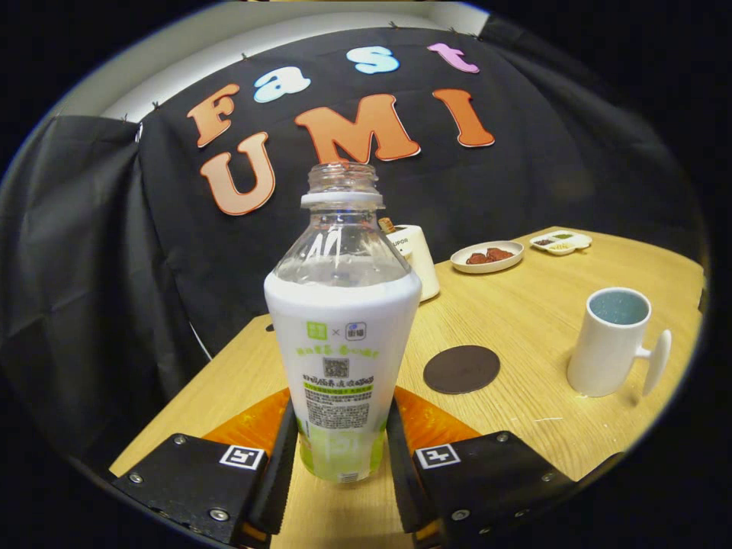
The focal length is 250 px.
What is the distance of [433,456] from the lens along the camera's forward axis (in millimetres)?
62

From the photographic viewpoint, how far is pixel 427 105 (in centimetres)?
65.6

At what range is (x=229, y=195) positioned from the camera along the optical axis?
71.7 centimetres

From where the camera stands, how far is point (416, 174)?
0.718 meters

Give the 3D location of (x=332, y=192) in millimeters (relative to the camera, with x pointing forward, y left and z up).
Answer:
(83, 11, 33)

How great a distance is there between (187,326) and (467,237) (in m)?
1.064

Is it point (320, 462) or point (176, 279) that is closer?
point (320, 462)

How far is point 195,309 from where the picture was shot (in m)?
0.794

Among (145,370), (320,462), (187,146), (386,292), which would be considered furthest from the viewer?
(187,146)

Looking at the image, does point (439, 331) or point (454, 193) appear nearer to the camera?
point (439, 331)

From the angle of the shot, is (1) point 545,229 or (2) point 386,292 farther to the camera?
(1) point 545,229

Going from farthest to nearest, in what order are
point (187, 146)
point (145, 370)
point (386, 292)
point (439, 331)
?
point (187, 146)
point (145, 370)
point (439, 331)
point (386, 292)

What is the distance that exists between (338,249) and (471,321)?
340 millimetres

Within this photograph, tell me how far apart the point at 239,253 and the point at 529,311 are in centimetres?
83.2

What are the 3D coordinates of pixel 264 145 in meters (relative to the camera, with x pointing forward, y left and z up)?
(0.672, 0.320, 0.496)

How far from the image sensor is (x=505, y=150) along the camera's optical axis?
0.706 meters

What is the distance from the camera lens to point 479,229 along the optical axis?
2.534 feet

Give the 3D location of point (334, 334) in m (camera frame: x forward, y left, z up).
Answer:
(0.075, 0.010, -0.021)

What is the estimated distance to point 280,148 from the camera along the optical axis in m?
0.677

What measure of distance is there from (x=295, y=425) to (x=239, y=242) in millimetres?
796

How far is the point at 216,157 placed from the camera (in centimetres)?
67.6

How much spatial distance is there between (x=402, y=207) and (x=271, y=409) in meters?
0.730

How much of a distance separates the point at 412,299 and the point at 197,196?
94.4 centimetres
